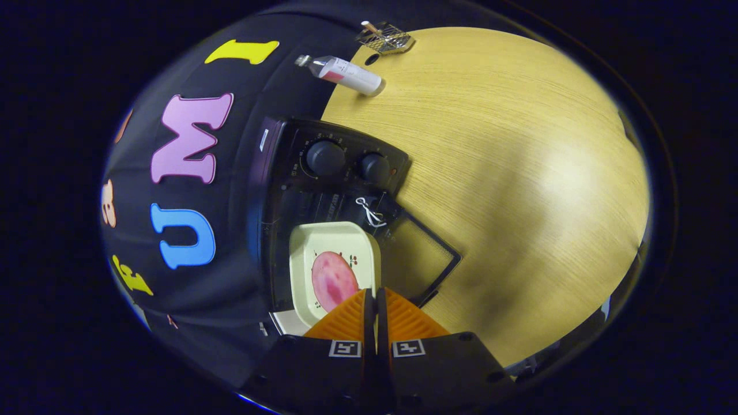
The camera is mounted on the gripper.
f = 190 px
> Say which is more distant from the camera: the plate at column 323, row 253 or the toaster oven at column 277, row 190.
The plate.
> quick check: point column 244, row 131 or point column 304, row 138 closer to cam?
Point column 304, row 138.
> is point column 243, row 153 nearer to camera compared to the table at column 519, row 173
No.
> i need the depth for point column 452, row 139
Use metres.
0.221 meters.
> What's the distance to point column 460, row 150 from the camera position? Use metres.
0.214 meters.
